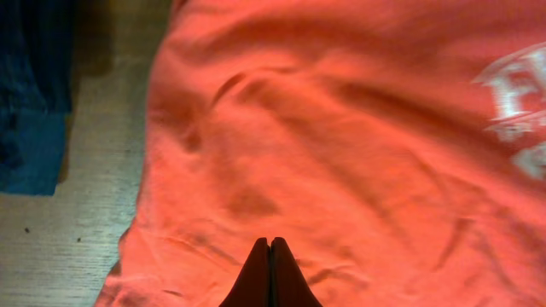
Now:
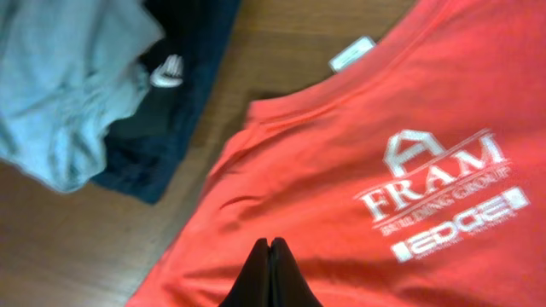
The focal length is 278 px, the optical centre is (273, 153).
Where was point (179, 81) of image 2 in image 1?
out of view
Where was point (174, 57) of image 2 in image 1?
out of view
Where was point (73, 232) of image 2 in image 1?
out of view
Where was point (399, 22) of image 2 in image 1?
out of view
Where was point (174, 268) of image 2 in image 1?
[126, 267]
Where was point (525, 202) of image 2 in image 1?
out of view
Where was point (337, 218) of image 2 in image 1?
[374, 166]
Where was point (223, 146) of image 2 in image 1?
[147, 66]
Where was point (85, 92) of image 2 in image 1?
out of view
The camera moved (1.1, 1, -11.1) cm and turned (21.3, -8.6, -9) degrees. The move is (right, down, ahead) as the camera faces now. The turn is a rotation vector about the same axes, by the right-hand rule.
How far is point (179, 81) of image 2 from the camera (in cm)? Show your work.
In image 1: out of view, so can't triangulate
Estimated depth ≈ 21.7 cm
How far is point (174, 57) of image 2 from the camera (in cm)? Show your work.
In image 1: out of view, so can't triangulate
Estimated depth ≈ 21.0 cm
